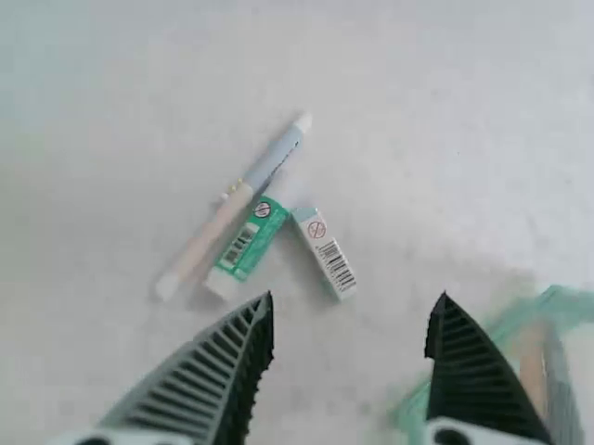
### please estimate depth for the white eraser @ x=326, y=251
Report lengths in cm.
23.6 centimeters

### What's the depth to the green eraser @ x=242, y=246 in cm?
22.5 centimeters

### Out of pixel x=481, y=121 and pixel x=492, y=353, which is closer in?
pixel x=492, y=353

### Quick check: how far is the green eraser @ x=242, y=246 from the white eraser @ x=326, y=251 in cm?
4.7 centimeters

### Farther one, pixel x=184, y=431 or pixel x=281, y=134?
pixel x=281, y=134

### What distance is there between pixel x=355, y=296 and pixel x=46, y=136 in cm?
20.2 centimeters

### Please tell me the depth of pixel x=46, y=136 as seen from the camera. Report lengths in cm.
24.4 centimeters

